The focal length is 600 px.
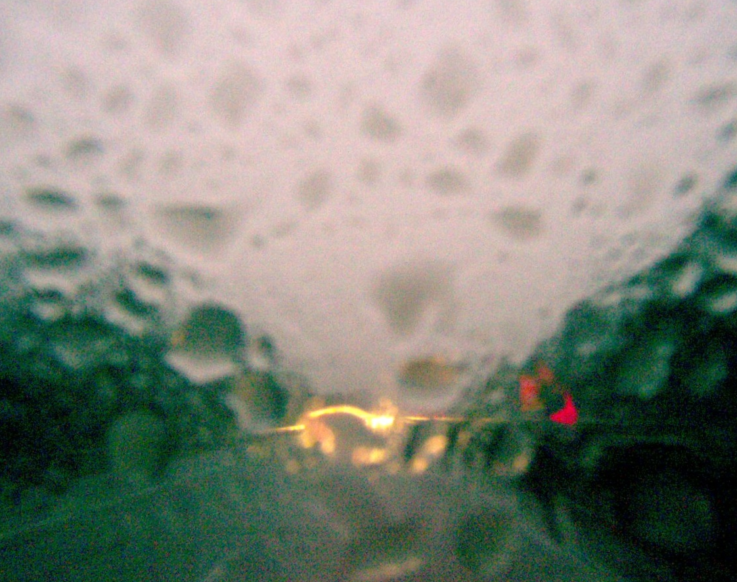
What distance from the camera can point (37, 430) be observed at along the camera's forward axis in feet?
121

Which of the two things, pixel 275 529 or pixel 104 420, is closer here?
pixel 275 529

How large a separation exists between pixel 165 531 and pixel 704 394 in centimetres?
6435

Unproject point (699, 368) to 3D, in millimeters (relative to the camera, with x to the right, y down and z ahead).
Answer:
(34470, 8204, 61435)

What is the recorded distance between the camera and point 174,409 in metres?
40.1

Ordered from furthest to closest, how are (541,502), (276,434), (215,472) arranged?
(276,434)
(215,472)
(541,502)

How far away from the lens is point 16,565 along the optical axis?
22.8 feet

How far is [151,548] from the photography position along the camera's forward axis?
7561mm

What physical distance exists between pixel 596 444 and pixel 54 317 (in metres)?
77.7

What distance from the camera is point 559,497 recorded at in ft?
31.9

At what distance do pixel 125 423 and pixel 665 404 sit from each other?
192 feet

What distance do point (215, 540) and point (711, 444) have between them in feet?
21.1

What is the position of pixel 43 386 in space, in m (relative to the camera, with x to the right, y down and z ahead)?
(-20.02, 5.99, 36.81)

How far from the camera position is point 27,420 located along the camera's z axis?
36485 mm

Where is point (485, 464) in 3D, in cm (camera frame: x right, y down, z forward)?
(336, 493, 1642)

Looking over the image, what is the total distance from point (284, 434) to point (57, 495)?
138 ft

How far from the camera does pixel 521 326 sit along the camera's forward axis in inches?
3015

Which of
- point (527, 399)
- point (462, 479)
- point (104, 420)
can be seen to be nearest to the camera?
point (462, 479)

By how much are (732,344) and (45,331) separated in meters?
78.7

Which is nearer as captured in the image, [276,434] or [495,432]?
[495,432]

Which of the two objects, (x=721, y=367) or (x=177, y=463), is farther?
(x=721, y=367)

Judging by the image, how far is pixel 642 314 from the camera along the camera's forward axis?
79.3 metres

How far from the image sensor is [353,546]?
22.0ft
